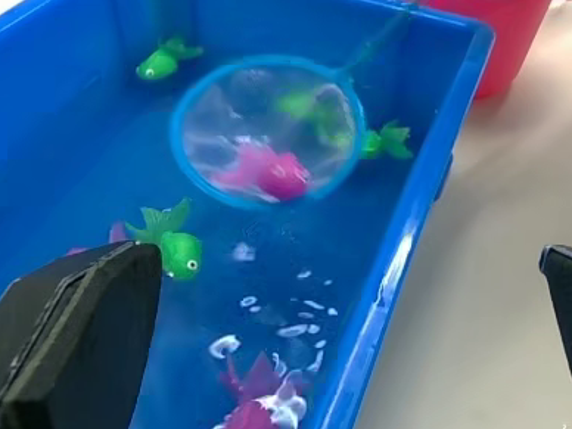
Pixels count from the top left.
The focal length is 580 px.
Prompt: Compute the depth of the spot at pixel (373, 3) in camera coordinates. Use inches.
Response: Roughly 9.8in from the viewpoint.

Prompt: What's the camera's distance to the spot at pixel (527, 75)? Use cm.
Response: It's roughly 36.0cm from the lens.

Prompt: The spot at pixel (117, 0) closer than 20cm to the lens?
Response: nope

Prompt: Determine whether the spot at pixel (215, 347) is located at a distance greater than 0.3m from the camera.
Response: nope

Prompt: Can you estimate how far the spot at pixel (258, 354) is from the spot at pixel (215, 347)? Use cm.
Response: I'd say 1.5cm.

